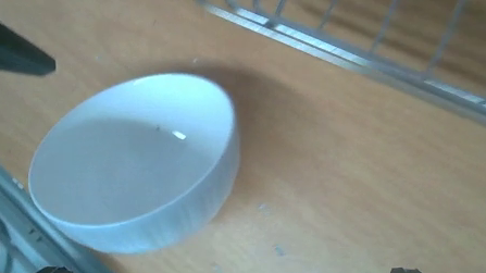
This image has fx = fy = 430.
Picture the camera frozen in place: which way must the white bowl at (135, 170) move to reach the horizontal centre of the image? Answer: Right
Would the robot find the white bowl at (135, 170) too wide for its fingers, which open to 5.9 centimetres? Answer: Yes
